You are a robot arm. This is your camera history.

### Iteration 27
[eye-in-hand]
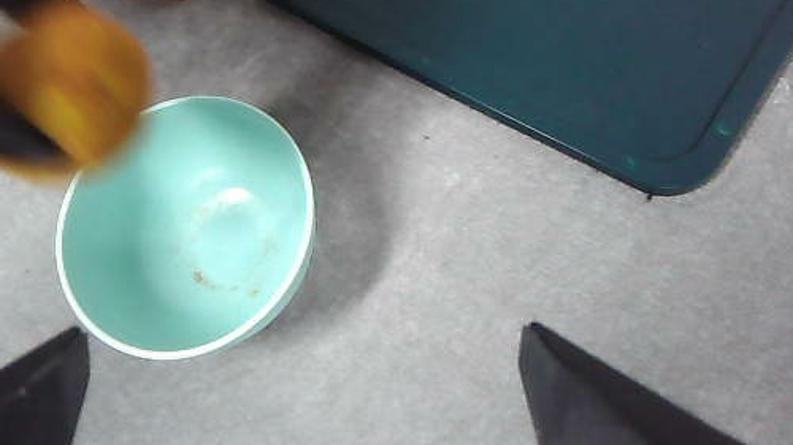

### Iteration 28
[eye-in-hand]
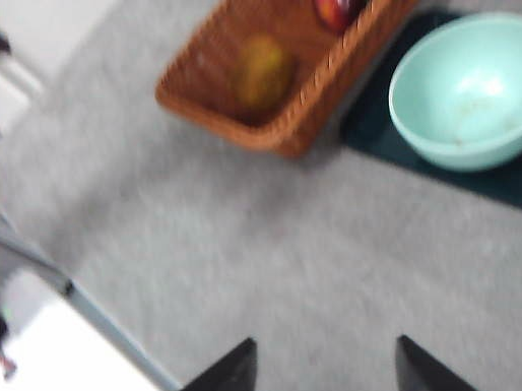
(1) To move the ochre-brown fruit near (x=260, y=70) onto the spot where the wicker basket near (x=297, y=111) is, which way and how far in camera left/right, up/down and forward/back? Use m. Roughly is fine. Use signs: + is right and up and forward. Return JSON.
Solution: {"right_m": 0.04, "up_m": -0.05, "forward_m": -0.06}
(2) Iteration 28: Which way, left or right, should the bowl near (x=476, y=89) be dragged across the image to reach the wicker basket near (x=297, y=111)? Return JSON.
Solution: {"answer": "left"}
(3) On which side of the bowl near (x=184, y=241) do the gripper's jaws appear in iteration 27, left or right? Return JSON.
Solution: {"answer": "right"}
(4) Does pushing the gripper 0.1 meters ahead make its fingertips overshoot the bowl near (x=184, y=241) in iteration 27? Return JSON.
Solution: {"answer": false}
